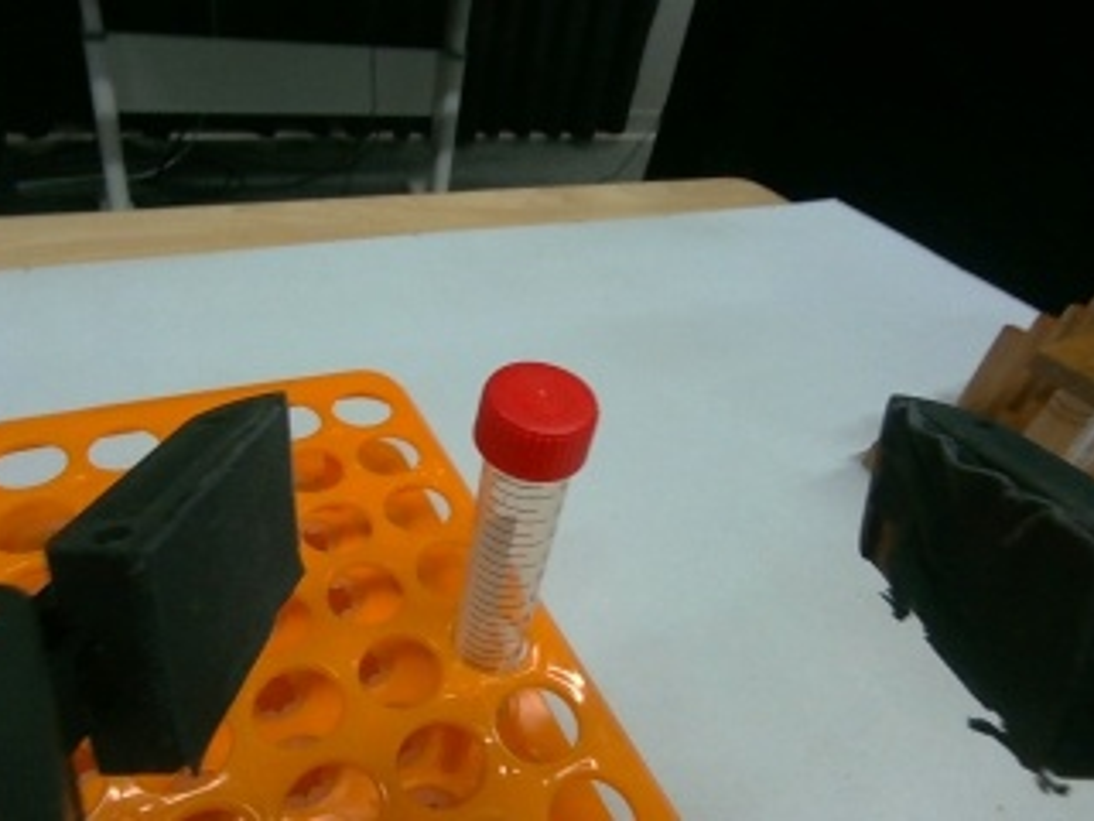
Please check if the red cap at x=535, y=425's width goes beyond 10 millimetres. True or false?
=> true
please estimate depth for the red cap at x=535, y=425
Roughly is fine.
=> 125 millimetres
